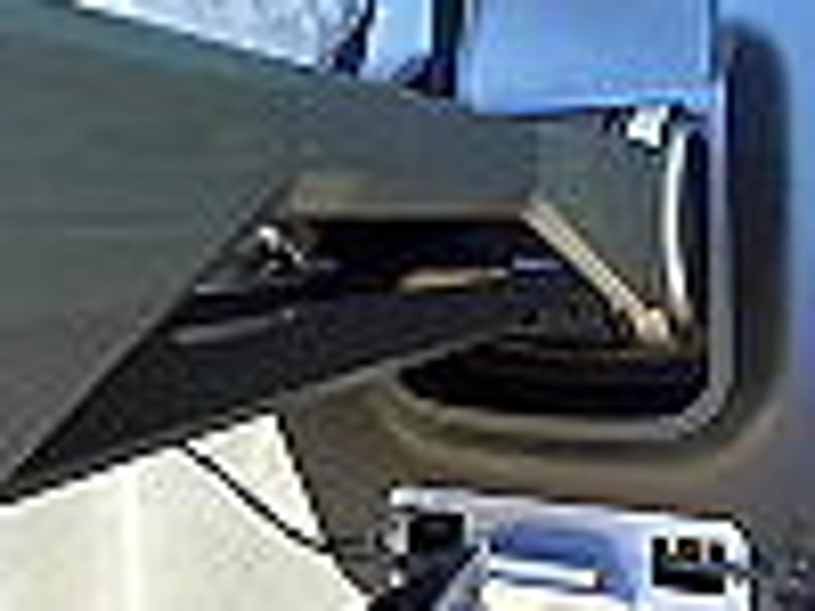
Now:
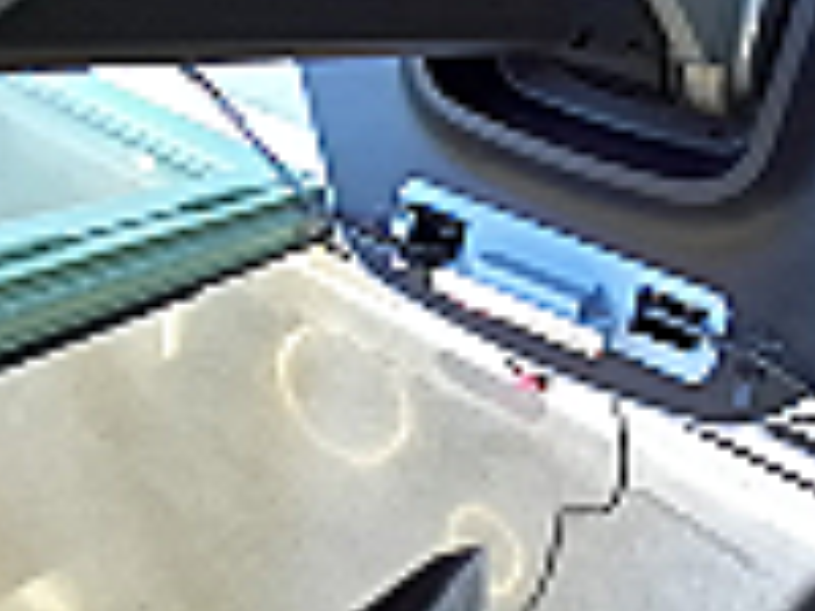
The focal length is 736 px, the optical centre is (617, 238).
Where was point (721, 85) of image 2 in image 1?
[664, 322]
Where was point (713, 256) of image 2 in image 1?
[710, 486]
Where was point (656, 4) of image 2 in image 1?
[585, 271]
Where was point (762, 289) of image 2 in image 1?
[769, 508]
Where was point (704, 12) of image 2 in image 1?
[630, 265]
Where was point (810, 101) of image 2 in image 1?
[752, 315]
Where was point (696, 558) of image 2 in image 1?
out of view
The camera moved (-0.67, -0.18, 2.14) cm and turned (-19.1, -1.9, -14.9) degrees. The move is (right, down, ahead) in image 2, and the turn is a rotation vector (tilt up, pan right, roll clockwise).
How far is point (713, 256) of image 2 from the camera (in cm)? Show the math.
Match in image 1: (710, 486)
Lens distortion: small
With the camera's turn undone = (710, 486) rotated by (19.1, 1.9, 14.9) degrees = (696, 252)
Shift in x = 696 - 713 = -17 px
Pixels from centre = 696 - 617 = 79 px
Depth = (focal length × move right - pixels from centre × move ahead) / shift = (736 × (-0.67) - 79 × 2.14) / (-17) = (-493.12 - 169.06) / (-17) = -662.18 / (-17) = 39.0 cm
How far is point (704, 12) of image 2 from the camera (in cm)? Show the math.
Match in image 1: (630, 265)
Lens distortion: small
With the camera's turn undone = (630, 265) rotated by (19.1, 1.9, 14.9) degrees = (681, 22)
Shift in x = 681 - 704 = -23 px
Pixels from centre = 681 - 617 = 64 px
Depth = (focal length × move right - pixels from centre × move ahead) / shift = (736 × (-0.67) - 64 × 2.14) / (-23) = (-493.12 - 136.96) / (-23) = -630.08 / (-23) = 27.4 cm
